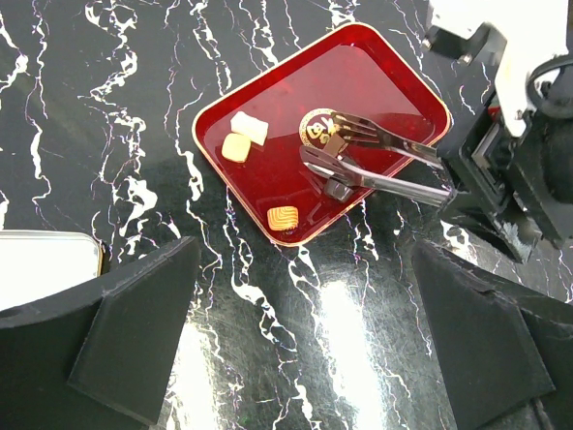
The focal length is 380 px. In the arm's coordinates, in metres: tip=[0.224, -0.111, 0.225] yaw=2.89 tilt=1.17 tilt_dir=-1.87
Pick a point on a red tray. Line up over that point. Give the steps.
Red tray: pixel (349, 72)
Going straight down, the gripper lands at: (281, 288)
Error right in the image ≈ 0.068 m
Error up in the image ≈ 0.241 m
Image right, in the arm's axes = (cos(yaw), sin(yaw)) = (cos(2.89), sin(2.89)) = (-0.969, 0.249)
Image up, in the arm's axes = (-sin(yaw), cos(yaw)) = (-0.249, -0.969)
Move = error right * image right + error up * image up = 0.068 * (-0.969, 0.249) + 0.241 * (-0.249, -0.969) = (-0.126, -0.217) m
Goal = tip + move = (0.224, -0.111) + (-0.126, -0.217) = (0.098, -0.328) m
Distance to move = sqrt((-0.126)^2 + (-0.217)^2) = 0.251 m
Already lined up (within 0.02 m)? 0.251 >= 0.02, so no
